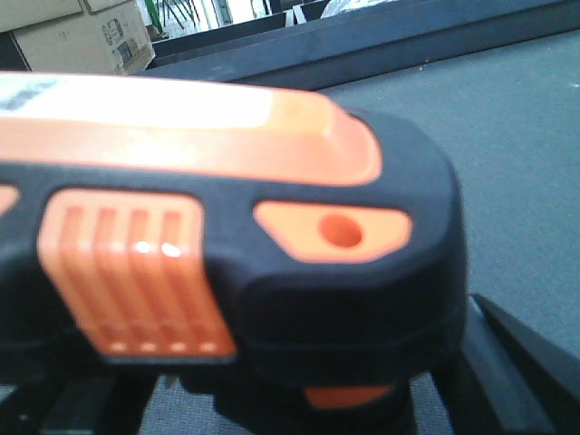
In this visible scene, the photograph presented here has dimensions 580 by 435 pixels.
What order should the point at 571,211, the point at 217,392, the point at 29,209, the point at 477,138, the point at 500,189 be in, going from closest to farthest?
the point at 29,209, the point at 217,392, the point at 571,211, the point at 500,189, the point at 477,138

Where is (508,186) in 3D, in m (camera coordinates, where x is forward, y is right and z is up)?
(0.339, 0.166, 0.013)

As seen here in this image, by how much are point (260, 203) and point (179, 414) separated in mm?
216

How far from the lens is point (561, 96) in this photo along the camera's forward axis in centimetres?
44.4

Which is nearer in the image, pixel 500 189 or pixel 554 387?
pixel 554 387

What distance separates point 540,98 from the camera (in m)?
0.451

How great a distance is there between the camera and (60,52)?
25.19 inches

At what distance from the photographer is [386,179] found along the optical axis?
0.213ft

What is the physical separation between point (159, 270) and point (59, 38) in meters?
0.693

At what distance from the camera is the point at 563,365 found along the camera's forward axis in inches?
2.77

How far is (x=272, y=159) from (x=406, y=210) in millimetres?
21

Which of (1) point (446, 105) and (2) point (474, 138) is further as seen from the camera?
(1) point (446, 105)

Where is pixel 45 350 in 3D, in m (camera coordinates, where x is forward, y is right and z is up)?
(0.062, -0.033, -0.020)

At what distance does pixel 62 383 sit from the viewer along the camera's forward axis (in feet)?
0.277

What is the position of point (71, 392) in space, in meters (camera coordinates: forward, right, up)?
(0.083, -0.040, -0.035)

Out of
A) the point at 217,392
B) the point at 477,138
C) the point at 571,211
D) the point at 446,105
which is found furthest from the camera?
the point at 446,105

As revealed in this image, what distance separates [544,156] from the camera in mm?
362

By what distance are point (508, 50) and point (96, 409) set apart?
648 mm

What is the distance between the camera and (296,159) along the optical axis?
0.218 ft

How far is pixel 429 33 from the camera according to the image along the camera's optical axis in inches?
23.52

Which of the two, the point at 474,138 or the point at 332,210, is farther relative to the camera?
the point at 474,138

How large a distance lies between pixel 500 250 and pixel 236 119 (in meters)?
0.257

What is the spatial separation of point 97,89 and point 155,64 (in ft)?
2.803
